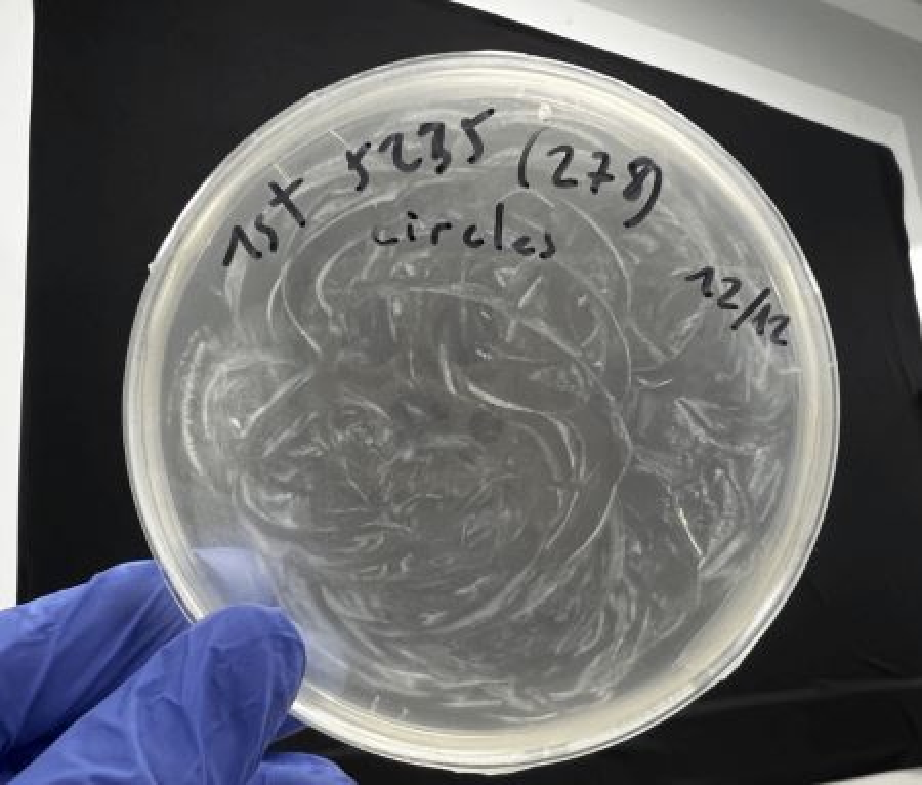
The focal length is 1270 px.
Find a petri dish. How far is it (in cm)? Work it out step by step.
Position in the image: (482, 404)
Edge pixels: (236, 152), (734, 663)
Span in pixels = sqrt((734 - 236)^2 + (663 - 152)^2) = 714 px
True span ≈ 9.1 cm
Distance = focal length * true span / span in pixels = 1270 * 9.1 / 714 = 16.2 cm
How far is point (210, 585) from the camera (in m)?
0.152
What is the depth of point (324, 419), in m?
0.158
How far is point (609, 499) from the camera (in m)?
0.165
